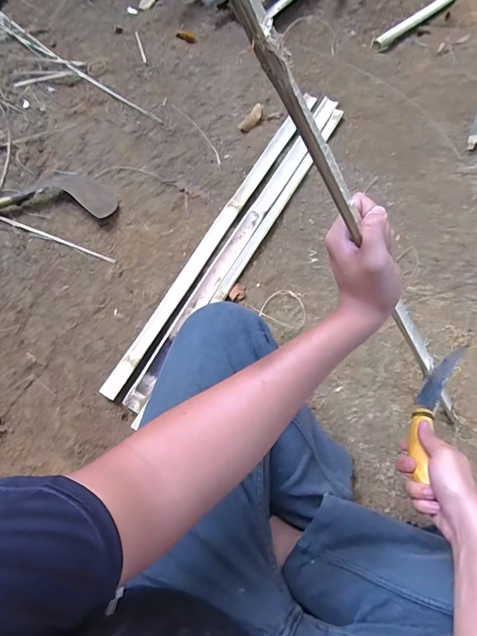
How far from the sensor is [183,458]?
0.320m

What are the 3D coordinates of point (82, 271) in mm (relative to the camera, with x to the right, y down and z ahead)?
(-340, -100, 865)

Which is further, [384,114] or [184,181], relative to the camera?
[384,114]

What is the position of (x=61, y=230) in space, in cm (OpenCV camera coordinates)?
(-40.4, -20.0, 90.7)

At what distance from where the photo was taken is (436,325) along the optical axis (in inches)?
31.72

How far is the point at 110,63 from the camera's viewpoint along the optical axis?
1111mm

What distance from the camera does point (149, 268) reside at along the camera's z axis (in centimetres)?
87.6

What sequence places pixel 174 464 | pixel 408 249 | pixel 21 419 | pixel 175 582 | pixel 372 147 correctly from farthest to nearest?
1. pixel 372 147
2. pixel 408 249
3. pixel 21 419
4. pixel 175 582
5. pixel 174 464

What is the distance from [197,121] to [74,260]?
19.03 inches

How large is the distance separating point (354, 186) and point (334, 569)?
773mm

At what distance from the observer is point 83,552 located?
237 mm

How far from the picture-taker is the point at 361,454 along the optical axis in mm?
712

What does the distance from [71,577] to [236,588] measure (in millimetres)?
284

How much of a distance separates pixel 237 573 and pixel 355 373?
43.0 centimetres

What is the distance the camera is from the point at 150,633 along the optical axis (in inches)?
10.60

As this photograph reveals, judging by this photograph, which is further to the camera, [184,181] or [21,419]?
[184,181]

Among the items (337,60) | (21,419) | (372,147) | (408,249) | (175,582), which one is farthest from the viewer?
(337,60)

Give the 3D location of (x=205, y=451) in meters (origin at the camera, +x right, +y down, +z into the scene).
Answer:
(-0.027, 0.110, 0.326)

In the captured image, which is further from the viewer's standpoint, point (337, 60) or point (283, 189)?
point (337, 60)

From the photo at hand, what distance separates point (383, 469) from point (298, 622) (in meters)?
0.329

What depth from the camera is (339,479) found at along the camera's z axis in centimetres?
61.7

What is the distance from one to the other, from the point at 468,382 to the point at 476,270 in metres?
0.254

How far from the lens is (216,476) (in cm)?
32.5
